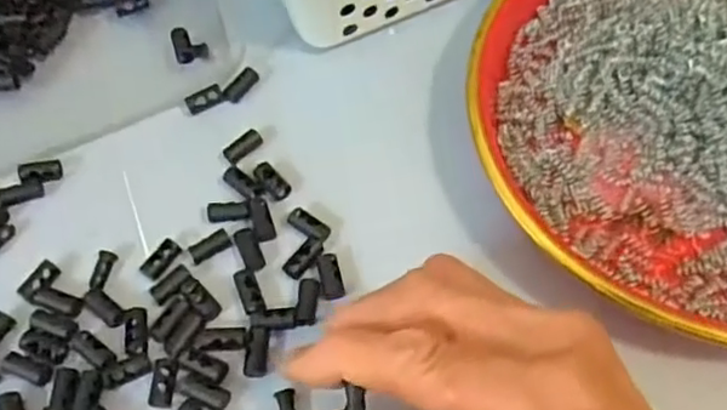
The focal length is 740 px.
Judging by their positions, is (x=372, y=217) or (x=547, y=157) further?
(x=372, y=217)

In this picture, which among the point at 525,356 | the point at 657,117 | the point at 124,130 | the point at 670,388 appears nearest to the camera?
the point at 525,356

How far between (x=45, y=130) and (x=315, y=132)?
13.0 centimetres

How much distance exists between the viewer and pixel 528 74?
0.344m

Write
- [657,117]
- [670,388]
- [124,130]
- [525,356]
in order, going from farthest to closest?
1. [124,130]
2. [657,117]
3. [670,388]
4. [525,356]

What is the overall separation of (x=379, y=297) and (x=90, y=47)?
0.781ft

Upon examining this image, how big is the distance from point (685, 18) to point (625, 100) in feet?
0.138

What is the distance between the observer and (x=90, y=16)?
38.5 centimetres

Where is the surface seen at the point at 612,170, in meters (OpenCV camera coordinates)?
(0.106, -0.015, 0.315)

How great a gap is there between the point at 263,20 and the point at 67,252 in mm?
147

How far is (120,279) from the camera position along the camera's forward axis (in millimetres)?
312

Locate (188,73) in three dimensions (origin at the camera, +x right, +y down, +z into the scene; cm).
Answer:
(-8.7, -6.5, 36.6)

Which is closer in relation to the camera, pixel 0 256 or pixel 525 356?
pixel 525 356

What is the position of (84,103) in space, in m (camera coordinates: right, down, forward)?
(-0.137, -0.050, 0.362)

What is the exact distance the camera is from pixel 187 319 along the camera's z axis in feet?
0.981

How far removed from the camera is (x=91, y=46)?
0.379 meters

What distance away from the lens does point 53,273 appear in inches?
12.41

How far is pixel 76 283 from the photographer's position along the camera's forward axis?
1.023ft

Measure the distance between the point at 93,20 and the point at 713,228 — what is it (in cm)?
31.3

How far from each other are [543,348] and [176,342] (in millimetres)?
153

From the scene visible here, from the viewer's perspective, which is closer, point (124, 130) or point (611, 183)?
point (611, 183)

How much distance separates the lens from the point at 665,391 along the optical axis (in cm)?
28.6

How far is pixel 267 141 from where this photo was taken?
345mm
